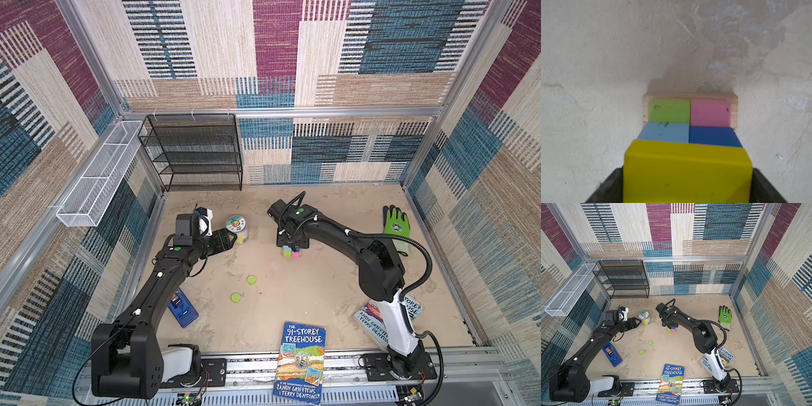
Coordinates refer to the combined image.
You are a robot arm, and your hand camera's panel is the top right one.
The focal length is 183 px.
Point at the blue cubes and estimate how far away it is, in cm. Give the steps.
Location: (664, 133)
Edges: (641, 131), (689, 133)
Apparent span = √((689 − 641)² + (133 − 131)²) = 48 px
Physical span ≈ 3.0 cm
Depth = focal length × physical span ÷ apparent span = 183 × 3.0 ÷ 48 = 11.4 cm
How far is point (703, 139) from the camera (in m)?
0.109
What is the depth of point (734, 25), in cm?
14.9
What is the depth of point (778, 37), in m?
0.150
